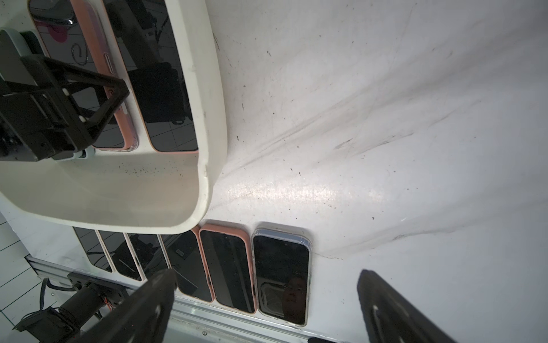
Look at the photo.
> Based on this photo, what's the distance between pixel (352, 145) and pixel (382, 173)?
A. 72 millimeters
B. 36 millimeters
B
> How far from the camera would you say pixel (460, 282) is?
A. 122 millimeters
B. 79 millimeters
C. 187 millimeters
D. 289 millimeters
C
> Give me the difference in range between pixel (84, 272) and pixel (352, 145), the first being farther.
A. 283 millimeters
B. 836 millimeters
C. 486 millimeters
A
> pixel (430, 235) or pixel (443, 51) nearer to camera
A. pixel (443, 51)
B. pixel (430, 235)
A
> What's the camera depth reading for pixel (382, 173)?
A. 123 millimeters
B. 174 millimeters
B
